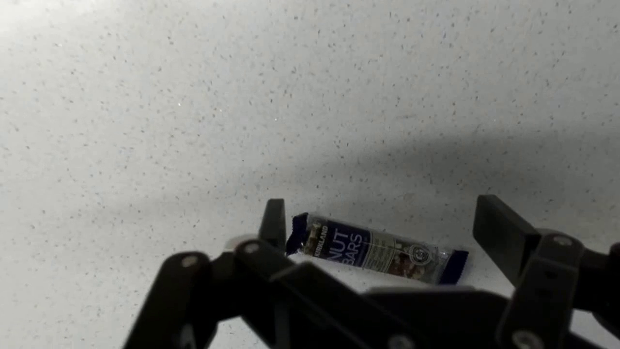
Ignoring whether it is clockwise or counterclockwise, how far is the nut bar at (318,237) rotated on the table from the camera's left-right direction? about 13 deg
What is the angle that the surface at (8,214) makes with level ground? about 0 deg
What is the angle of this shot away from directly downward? about 18 deg
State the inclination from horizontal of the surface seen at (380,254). about 5 deg
